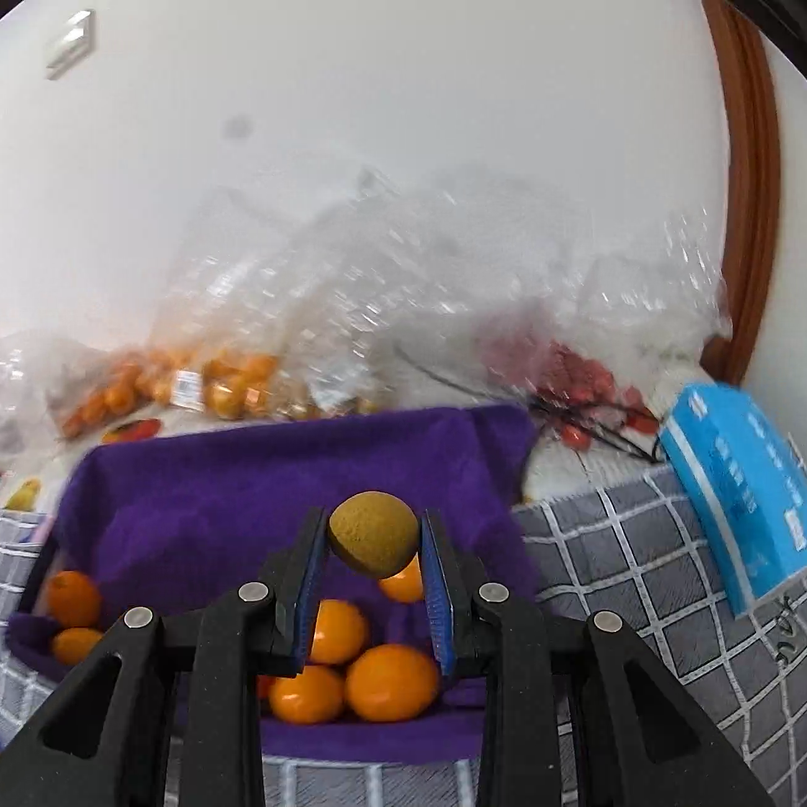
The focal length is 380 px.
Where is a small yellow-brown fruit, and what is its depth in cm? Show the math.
Location: (374, 541)
Edges: (344, 501), (407, 565)
Size in pixels = √((407 - 344)² + (565 - 501)²) = 90 px
Physical size ≈ 2.7 cm
Distance = focal length · physical size / size in pixels = 380 · 2.7 / 90 = 11.4 cm
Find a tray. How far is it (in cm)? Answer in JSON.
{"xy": [193, 497], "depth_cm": 27.3}
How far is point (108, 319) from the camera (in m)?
0.414
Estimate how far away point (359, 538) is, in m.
0.104
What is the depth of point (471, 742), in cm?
11.8
